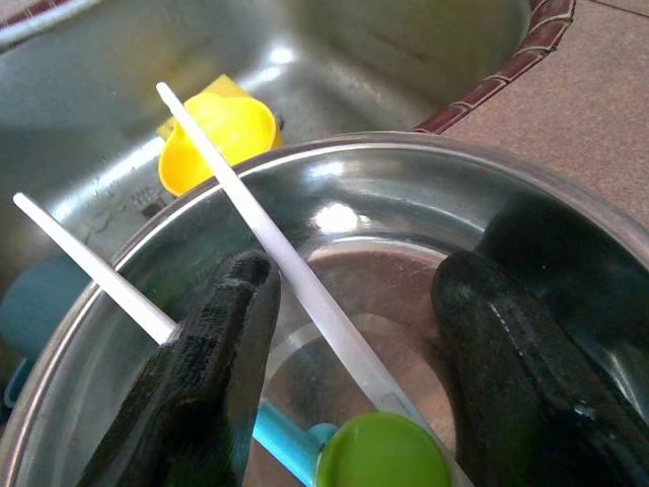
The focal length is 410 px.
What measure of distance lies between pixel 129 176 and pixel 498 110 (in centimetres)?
37.7

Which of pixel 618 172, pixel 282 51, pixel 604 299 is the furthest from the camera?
pixel 282 51

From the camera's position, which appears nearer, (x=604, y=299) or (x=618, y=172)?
(x=604, y=299)

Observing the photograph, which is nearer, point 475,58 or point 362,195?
point 362,195

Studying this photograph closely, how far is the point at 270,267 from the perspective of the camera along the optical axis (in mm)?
100

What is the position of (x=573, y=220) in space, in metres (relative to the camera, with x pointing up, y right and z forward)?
(0.004, 0.055, 0.091)

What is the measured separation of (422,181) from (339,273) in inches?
1.64

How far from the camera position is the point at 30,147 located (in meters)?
0.362

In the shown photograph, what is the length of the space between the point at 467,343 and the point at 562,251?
32mm

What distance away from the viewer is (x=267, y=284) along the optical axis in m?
0.092

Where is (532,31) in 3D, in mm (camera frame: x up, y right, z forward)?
(90, 88, 173)

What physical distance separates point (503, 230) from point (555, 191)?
0.062ft

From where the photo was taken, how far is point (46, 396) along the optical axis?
0.108 metres

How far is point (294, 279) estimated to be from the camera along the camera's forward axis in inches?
4.43

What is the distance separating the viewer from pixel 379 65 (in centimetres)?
36.2

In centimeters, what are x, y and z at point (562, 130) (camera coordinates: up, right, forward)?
(3.8, 8.0, 13.8)

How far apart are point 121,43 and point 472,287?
0.387 metres

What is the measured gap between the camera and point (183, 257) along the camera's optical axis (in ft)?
0.449

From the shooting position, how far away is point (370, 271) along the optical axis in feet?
0.442

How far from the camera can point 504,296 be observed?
0.078 m

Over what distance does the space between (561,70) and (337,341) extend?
0.441ft

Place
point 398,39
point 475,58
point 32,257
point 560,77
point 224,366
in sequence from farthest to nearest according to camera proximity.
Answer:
point 32,257 → point 398,39 → point 475,58 → point 560,77 → point 224,366

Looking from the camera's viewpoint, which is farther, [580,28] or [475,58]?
[475,58]
